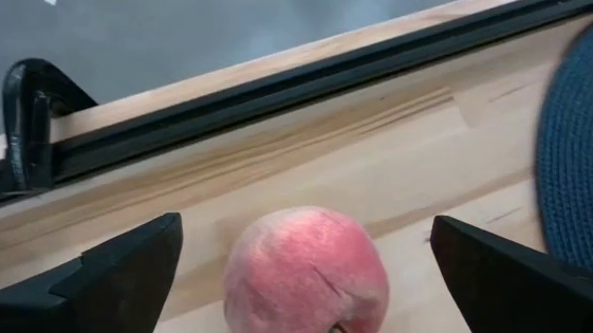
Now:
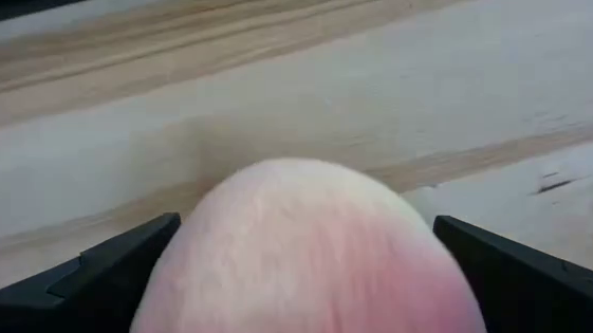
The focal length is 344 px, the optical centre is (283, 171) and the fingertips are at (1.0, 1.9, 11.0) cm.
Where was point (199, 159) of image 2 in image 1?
[223, 243]
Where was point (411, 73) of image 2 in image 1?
[340, 181]
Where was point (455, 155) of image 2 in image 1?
[373, 225]
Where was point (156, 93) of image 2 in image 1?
[196, 207]
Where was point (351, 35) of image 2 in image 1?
[303, 163]
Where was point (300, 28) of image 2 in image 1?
[275, 161]
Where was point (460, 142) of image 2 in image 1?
[375, 217]
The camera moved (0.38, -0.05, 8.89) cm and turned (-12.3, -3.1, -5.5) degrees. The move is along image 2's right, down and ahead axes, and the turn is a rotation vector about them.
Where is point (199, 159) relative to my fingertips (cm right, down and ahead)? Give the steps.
In image 1: (223, 243)
Lens distortion: small
Corrected for the turn = (223, 243) rotated by (12.3, 3.1, 5.5) degrees = (240, 163)
Disparity in x = 240 - 199 = 41 px
Pixels from centre = 240 - 283 = -43 px
Depth = (focal length * move right - pixels from centre * move ahead) / disparity = (344 * 0.38 - (-43) * 8.89) / 41 = (130.72 - (-382.27)) / 41 = 512.99 / 41 = 12.5 cm
Right of the camera = (x - centre x) * depth / focal length = (199 - 283) * 12.5 / 344 = -3.1 cm
Down from the camera = (y - centre y) * depth / focal length = (159 - 171) * 12.5 / 344 = -0.4 cm
From the fingertips = (right, down, depth) - fingertips = (-3.1, -0.4, 12.5) - (1.0, 1.9, 11.0) = (-4.1, -2.3, 1.5) cm
Between the fingers? no
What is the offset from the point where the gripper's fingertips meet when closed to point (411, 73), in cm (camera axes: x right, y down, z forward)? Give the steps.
In image 1: (340, 181)
Lens distortion: small
Corrected for the turn = (340, 181) rotated by (12.3, 3.1, 5.5) degrees = (363, 113)
Disparity in x = 363 - 411 = -48 px
Pixels from centre = 363 - 283 = 80 px
Depth = (focal length * move right - pixels from centre * move ahead) / disparity = (344 * 0.38 - 80 * 8.89) / (-48) = (130.72 - 711.2) / (-48) = -580.48 / (-48) = 12.1 cm
Right of the camera = (x - centre x) * depth / focal length = (411 - 283) * 12.1 / 344 = 4.5 cm
Down from the camera = (y - centre y) * depth / focal length = (73 - 171) * 12.1 / 344 = -3.4 cm
From the fingertips = (right, down, depth) - fingertips = (4.5, -3.4, 12.1) - (1.0, 1.9, 11.0) = (3.5, -5.3, 1.1) cm
Between the fingers? no
